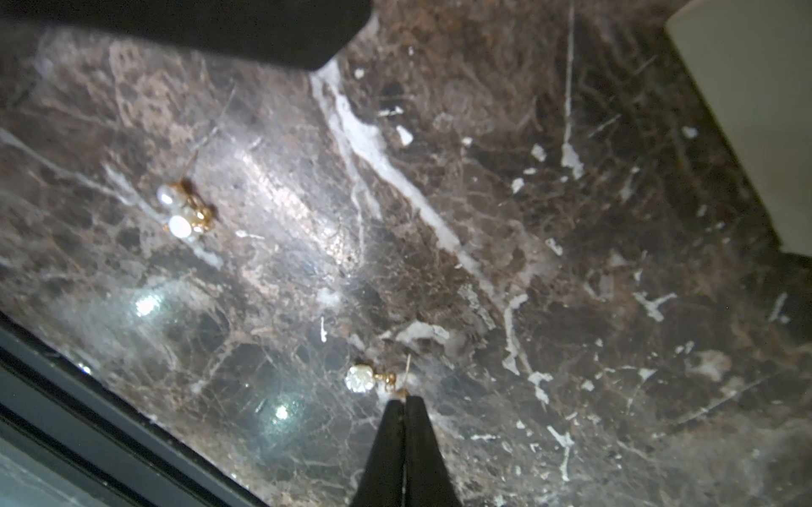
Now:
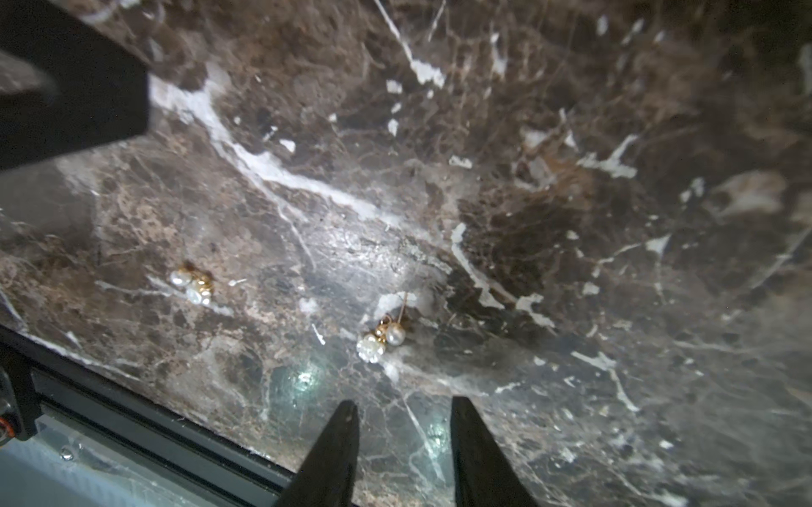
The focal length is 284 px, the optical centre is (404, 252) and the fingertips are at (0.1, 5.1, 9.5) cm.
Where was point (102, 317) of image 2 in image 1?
out of view
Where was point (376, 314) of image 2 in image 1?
[400, 336]
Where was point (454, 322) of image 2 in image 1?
[470, 371]
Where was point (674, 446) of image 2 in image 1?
out of view
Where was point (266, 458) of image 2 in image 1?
[169, 432]
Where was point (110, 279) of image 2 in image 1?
[25, 136]
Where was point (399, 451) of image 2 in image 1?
[347, 464]
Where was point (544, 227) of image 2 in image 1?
[584, 328]
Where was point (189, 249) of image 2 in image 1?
[199, 168]
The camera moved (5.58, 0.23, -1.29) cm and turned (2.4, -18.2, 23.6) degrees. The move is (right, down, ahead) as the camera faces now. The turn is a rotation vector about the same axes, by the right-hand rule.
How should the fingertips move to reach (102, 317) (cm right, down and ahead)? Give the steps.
In image 1: out of view, so can't triangulate
Depth by eye ≈ 15.6 cm
Right of the camera ≈ -16.7 cm
Down from the camera ≈ 3.3 cm
From the fingertips = (right, down, depth) - fingertips = (-16.7, 3.3, 15.6) - (0.1, 5.1, 9.5) = (-16.8, -1.8, 6.1) cm
Is that point where the fingertips would close? no
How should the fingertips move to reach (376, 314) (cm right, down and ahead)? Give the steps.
In image 1: (400, 336)
Lens distortion: small
With the camera's turn undone = (400, 336) rotated by (-2.4, 18.2, -23.6) degrees = (531, 330)
Shift in x = 531 - 376 = 155 px
Pixels from centre = 531 - 404 = 127 px
Depth = (focal length · move right - pixels from centre · move ahead) / shift = (284 · 5.58 - 127 · (-1.29)) / 155 = (1584.72 - (-163.83)) / 155 = 1748.55 / 155 = 11.3 cm
Right of the camera = (x - centre x) · depth / focal length = (376 - 404) · 11.3 / 284 = -1.1 cm
Down from the camera = (y - centre y) · depth / focal length = (314 - 252) · 11.3 / 284 = 2.5 cm
From the fingertips = (right, down, depth) - fingertips = (-1.1, 2.5, 11.3) - (0.1, 5.1, 9.5) = (-1.2, -2.6, 1.8) cm
Is that point where the fingertips would close? no
